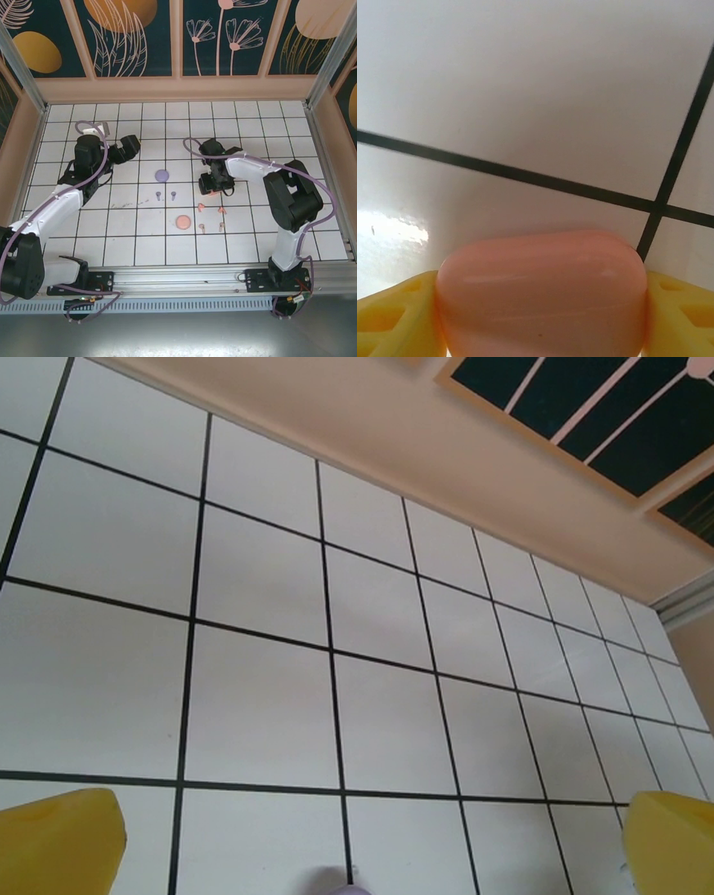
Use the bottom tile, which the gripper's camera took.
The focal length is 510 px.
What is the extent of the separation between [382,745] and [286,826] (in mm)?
92

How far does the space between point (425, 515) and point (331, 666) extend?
9.36 inches

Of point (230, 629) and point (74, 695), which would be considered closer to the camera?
point (74, 695)

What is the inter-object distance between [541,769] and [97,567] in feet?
1.221

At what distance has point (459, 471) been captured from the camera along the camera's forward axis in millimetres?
538

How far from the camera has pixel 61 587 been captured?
280mm

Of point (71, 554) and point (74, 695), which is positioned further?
point (71, 554)

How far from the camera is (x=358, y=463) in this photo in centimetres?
51.2

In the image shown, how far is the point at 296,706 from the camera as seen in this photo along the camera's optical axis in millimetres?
327

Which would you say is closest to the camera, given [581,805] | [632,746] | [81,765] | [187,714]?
[81,765]

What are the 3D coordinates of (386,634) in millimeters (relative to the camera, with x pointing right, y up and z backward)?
(24, -6, -408)

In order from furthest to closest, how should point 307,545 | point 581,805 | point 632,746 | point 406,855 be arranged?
point 632,746
point 581,805
point 307,545
point 406,855

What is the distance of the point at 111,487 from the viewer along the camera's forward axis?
329 mm

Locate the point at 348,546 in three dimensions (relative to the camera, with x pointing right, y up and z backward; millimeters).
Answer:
(-6, 68, -434)

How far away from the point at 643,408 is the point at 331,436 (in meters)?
0.311

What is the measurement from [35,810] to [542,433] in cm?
53.9

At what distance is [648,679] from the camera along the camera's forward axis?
0.640 meters

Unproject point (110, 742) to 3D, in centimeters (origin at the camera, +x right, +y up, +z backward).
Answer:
(-12.4, -5.9, -25.5)

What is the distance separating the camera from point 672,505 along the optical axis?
2.028ft

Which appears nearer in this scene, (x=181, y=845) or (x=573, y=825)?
(x=181, y=845)

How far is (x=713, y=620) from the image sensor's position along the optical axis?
768 mm

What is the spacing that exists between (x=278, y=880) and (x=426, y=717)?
0.165 meters

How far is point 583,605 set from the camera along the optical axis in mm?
635
